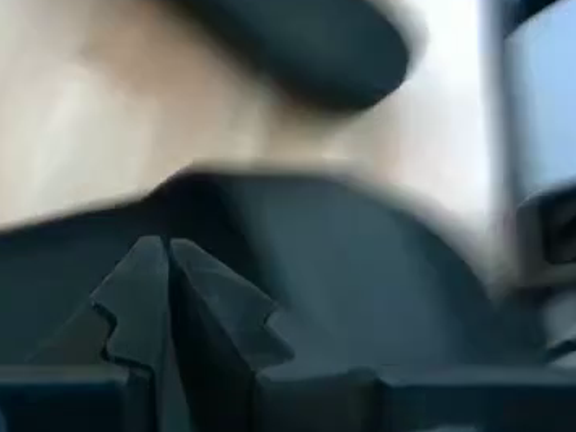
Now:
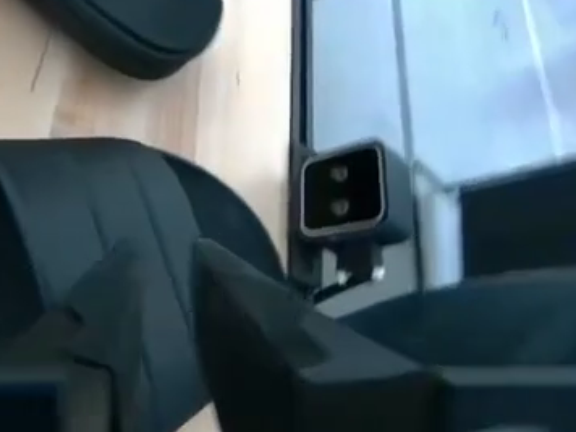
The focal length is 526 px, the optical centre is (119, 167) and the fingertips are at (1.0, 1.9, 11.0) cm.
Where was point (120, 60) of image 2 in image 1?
[317, 96]
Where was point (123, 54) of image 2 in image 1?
[321, 90]
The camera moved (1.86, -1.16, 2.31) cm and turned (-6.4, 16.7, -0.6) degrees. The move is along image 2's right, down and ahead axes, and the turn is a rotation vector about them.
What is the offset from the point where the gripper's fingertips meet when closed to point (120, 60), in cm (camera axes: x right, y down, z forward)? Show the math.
In image 1: (317, 96)
Lens distortion: small
Without the rotation = (317, 96) rotated by (6.4, -16.7, 0.6) degrees = (158, 42)
Shift in x = 158 - 120 = 38 px
Pixels from centre = 158 - 119 = 39 px
Depth = (focal length × move right - pixels from centre × move ahead) / shift = (526 × 1.86 - 39 × 2.31) / 38 = (978.36 - 90.09) / 38 = 888.27 / 38 = 23.4 cm
Right of the camera = (x - centre x) × depth / focal length = (120 - 119) × 23.4 / 526 = 0.0 cm
Down from the camera = (y - centre y) × depth / focal length = (60 - 167) × 23.4 / 526 = -4.8 cm
From the fingertips = (right, down, depth) - fingertips = (0.0, -4.8, 23.4) - (1.0, 1.9, 11.0) = (-1.0, -6.7, 12.4) cm
Would the fingertips close on that exact spot? no
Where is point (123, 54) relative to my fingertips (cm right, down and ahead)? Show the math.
In image 1: (321, 90)
Lens distortion: small
Without the rotation = (321, 90) rotated by (6.4, -16.7, 0.6) degrees = (162, 37)
Shift in x = 162 - 123 = 39 px
Pixels from centre = 162 - 119 = 43 px
Depth = (focal length × move right - pixels from centre × move ahead) / shift = (526 × 1.86 - 43 × 2.31) / 39 = (978.36 - 99.33) / 39 = 879.03 / 39 = 22.5 cm
Right of the camera = (x - centre x) × depth / focal length = (123 - 119) × 22.5 / 526 = 0.2 cm
Down from the camera = (y - centre y) × depth / focal length = (54 - 167) × 22.5 / 526 = -4.8 cm
From the fingertips = (right, down, depth) - fingertips = (0.2, -4.8, 22.5) - (1.0, 1.9, 11.0) = (-0.8, -6.7, 11.5) cm
Would the fingertips close on that exact spot? no
